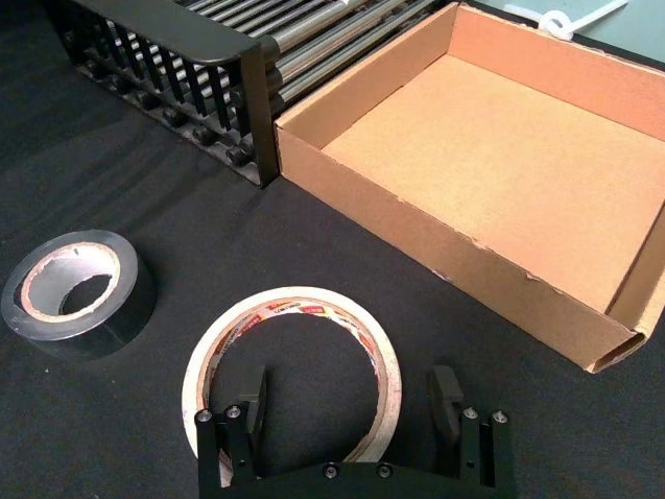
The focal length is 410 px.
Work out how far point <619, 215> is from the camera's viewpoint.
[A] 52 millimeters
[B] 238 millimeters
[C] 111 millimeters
B
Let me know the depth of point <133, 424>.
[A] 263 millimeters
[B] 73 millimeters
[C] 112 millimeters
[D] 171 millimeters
D
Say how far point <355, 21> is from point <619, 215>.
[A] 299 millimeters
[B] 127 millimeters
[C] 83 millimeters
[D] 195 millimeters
D
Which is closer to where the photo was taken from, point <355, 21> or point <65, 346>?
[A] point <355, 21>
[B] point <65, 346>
B
